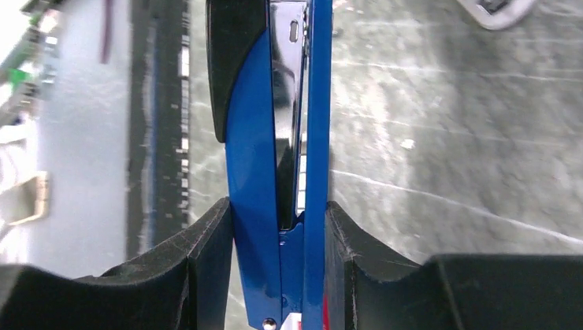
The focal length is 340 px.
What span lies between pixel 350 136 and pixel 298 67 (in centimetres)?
11.3

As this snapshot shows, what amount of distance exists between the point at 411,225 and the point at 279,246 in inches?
3.98

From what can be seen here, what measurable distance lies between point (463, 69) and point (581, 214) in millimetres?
95

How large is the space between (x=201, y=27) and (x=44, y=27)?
0.507m

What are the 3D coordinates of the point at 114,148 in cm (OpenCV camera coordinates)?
(-23.3, -2.2, 45.0)

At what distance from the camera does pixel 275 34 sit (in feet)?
0.432

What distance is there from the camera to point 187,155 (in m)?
0.353

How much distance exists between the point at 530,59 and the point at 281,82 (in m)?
0.137

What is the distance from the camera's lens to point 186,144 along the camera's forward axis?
1.170ft

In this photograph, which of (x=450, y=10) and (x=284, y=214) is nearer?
(x=284, y=214)

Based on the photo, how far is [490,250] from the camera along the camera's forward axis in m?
0.178

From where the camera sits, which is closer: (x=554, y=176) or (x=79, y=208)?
(x=554, y=176)

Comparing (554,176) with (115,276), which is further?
(554,176)

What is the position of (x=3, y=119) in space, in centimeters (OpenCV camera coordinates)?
(-66.8, -10.6, 79.1)

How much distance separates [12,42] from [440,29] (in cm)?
92.2

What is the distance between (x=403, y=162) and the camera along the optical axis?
212 mm

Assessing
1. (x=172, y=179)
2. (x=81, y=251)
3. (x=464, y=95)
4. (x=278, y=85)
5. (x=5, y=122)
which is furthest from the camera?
(x=5, y=122)

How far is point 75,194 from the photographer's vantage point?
1.701 ft

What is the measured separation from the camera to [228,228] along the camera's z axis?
0.379ft

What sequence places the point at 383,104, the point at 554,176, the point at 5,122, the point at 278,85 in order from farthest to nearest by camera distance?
the point at 5,122 → the point at 383,104 → the point at 554,176 → the point at 278,85

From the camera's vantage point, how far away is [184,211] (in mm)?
344

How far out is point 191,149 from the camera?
349mm

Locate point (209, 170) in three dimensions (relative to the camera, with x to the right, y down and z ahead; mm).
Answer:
(-78, 5, 328)
